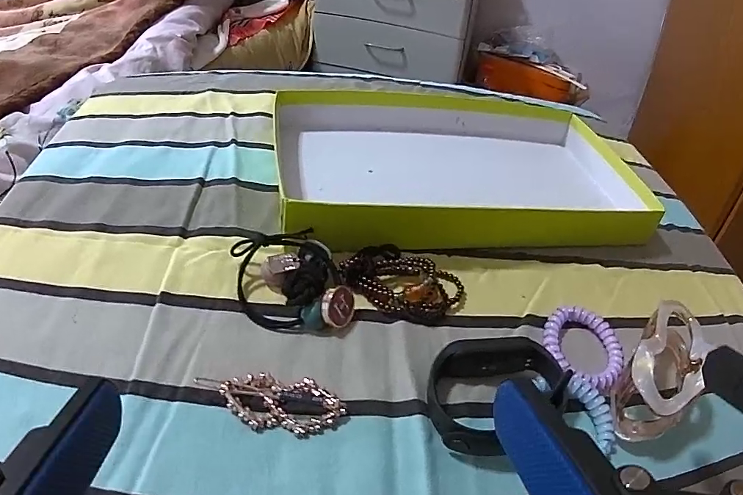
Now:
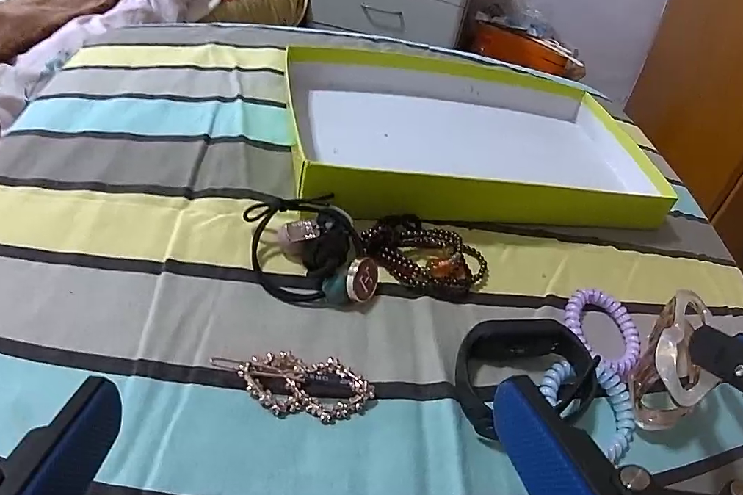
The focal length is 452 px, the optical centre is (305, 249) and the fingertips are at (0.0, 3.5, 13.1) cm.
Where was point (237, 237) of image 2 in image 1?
[225, 271]
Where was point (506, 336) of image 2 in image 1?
[477, 354]
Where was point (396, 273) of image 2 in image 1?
[374, 300]
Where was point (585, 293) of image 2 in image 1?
[565, 311]
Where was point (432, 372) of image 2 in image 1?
[404, 391]
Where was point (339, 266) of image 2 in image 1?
[317, 294]
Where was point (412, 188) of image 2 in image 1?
[394, 219]
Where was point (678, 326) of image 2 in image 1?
[659, 337]
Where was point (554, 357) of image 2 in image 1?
[529, 373]
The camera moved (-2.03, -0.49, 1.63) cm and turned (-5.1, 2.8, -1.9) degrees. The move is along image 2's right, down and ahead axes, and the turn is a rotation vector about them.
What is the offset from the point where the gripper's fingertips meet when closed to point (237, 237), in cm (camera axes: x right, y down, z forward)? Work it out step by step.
In image 1: (225, 271)
Lens distortion: small
Without the rotation = (225, 271) rotated by (5.1, -2.8, 1.9) degrees = (202, 228)
Shift in x = 202 − 237 = -35 px
Pixels from centre = 202 − 305 = -103 px
Depth = (focal length × move right − pixels from centre × move ahead) ÷ shift = (452 × (-2.03) − (-103) × 1.63) ÷ (-35) = (-917.56 − (-167.89)) ÷ (-35) = -749.67 ÷ (-35) = 21.4 cm
Right of the camera = (x − centre x) × depth ÷ focal length = (237 − 305) × 21.4 ÷ 452 = -3.2 cm
Down from the camera = (y − centre y) × depth ÷ focal length = (237 − 249) × 21.4 ÷ 452 = -0.6 cm
From the fingertips = (right, down, depth) − fingertips = (-3.2, -0.6, 21.4) − (0.0, 3.5, 13.1) = (-3.2, -4.1, 8.3) cm
Would the fingertips close on that exact spot? no
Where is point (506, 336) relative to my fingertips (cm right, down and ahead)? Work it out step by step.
In image 1: (477, 354)
Lens distortion: too large to triangulate
Depth ≈ 17.7 cm
Right of the camera ≈ 8.6 cm
Down from the camera ≈ 3.7 cm
From the fingertips = (right, down, depth) − fingertips = (8.6, 3.7, 17.7) − (0.0, 3.5, 13.1) = (8.6, 0.2, 4.6) cm
Would the fingertips close on that exact spot? no
